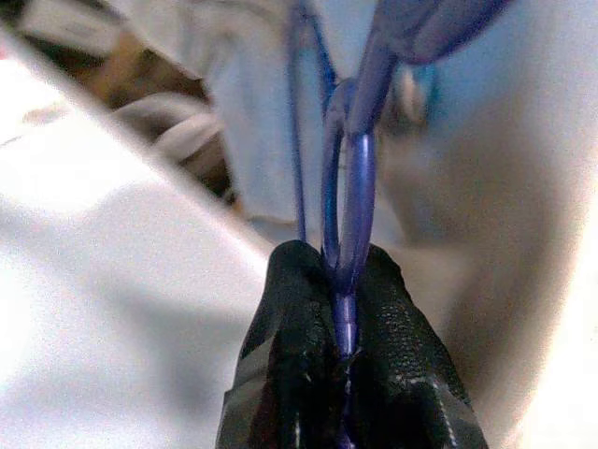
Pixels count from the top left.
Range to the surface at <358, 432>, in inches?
2.3in
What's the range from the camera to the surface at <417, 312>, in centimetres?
6.9cm
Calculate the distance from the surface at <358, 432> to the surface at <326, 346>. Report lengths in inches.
0.5in
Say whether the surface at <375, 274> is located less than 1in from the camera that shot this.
No
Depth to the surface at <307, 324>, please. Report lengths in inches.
2.5in
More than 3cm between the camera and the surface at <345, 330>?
Yes
